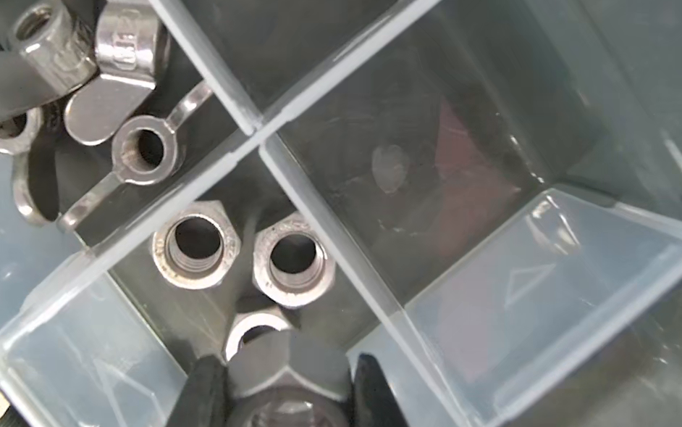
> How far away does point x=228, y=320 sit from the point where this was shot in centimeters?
15.5 cm.
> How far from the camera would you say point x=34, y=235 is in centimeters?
11.8 cm.
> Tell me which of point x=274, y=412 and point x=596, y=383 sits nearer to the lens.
Point x=274, y=412.
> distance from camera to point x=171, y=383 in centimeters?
14.5 cm.
